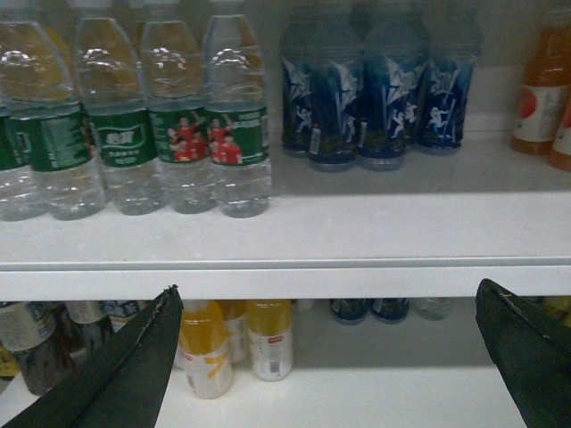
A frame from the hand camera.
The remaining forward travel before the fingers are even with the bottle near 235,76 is 28 centimetres.
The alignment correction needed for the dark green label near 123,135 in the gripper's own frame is 18 centimetres to the left and 4 centimetres down.
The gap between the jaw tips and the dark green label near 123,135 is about 34 centimetres.
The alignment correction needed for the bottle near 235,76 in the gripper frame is 6 centimetres to the left and 2 centimetres up.
